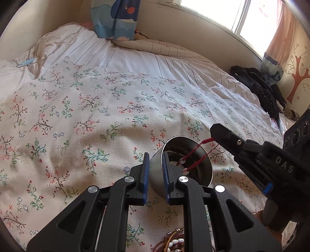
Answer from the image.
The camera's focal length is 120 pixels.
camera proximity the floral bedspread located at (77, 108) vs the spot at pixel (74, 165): the spot at pixel (74, 165)
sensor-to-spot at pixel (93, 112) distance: 23 centimetres
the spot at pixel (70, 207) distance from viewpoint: 4 centimetres
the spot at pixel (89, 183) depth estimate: 13 centimetres
